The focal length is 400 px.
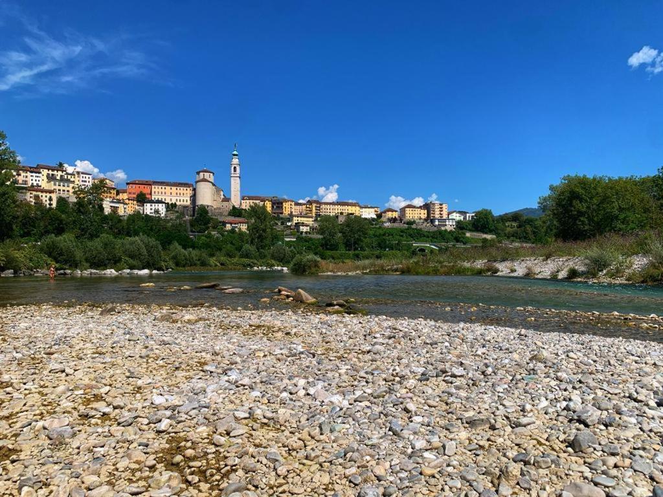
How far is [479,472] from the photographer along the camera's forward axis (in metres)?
3.78

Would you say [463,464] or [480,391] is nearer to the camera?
[463,464]

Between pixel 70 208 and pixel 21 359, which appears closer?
pixel 21 359

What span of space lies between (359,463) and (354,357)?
3.78 metres

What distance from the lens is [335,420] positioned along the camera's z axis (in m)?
4.87

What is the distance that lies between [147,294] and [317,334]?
1575 centimetres

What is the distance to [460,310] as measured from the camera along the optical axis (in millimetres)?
15727

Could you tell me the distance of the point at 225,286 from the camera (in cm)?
2705

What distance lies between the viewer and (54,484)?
3.57 metres

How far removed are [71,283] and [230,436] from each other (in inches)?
1220

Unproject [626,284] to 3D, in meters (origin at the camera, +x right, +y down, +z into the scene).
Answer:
(19.18, 2.34, 25.92)

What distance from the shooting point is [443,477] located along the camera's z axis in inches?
145

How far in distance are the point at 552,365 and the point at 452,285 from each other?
827 inches

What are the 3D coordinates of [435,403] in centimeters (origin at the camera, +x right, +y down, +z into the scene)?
(139, 208, 534)

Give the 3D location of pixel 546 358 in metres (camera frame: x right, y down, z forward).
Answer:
(3.99, 2.04, 7.38)

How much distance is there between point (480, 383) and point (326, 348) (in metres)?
3.41

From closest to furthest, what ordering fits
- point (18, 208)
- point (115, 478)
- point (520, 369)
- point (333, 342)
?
point (115, 478)
point (520, 369)
point (333, 342)
point (18, 208)

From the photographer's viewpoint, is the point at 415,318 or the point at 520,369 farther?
the point at 415,318

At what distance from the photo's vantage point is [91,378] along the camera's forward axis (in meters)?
6.38

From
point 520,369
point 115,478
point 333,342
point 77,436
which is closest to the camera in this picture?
point 115,478

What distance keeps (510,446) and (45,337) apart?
10139mm

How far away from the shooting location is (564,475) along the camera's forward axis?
3693 millimetres

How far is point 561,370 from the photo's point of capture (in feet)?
21.9
